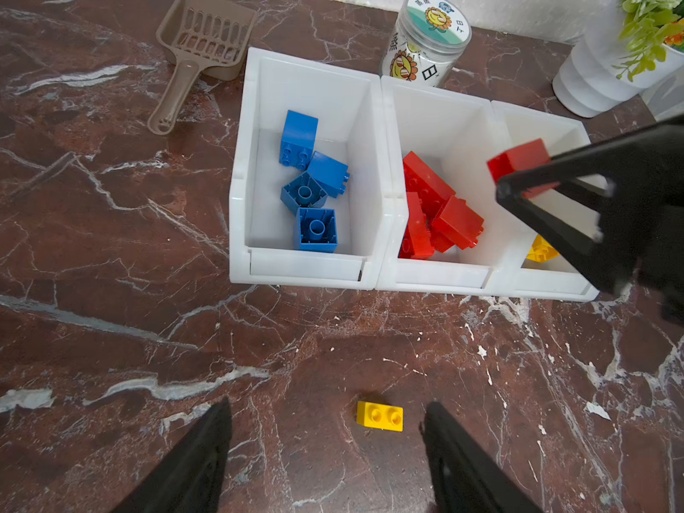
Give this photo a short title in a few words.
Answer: Robot gripper above a marbled tabletop
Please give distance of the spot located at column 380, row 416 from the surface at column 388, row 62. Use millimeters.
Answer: 360 millimetres
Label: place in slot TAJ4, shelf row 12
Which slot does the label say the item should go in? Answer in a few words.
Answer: Slot TAJ4
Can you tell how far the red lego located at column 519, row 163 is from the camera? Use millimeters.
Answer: 185 millimetres
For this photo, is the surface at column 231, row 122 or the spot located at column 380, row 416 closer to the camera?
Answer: the spot located at column 380, row 416
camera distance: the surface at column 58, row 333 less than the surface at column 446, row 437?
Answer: no
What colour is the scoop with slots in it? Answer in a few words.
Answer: Brown or tan
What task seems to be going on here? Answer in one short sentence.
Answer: Toy bricks are being sorted by colour into white bins.
